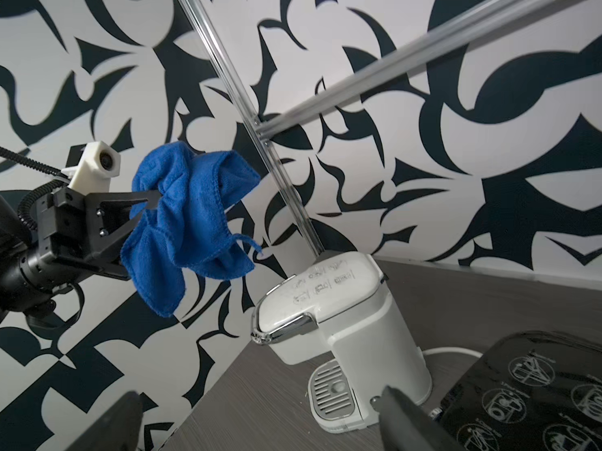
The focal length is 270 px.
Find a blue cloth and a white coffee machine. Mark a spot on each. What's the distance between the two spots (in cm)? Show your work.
Blue cloth: at (181, 235), depth ≈ 25.0 cm
White coffee machine: at (330, 309), depth ≈ 35.1 cm
Offset in the image plane ≈ 18.2 cm
Depth offset = 35.1 - 25.0 = 10.1 cm
Straight-line distance = √(offset in the image plane² + depth offset²) = √(18.2² + 10.1²) = 20.8 cm
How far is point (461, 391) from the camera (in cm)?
20.3
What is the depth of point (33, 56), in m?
0.504
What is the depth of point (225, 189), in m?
0.257
